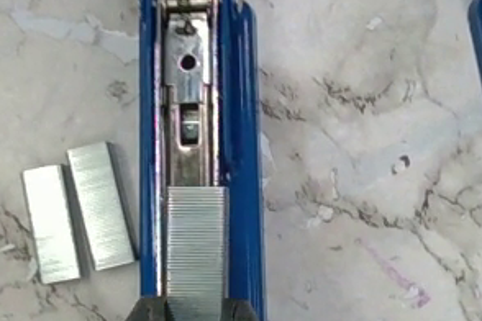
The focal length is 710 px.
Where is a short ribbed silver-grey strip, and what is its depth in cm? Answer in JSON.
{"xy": [90, 158], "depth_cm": 20.0}
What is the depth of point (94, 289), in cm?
20.8
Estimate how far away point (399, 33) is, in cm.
19.9
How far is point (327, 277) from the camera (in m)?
0.203
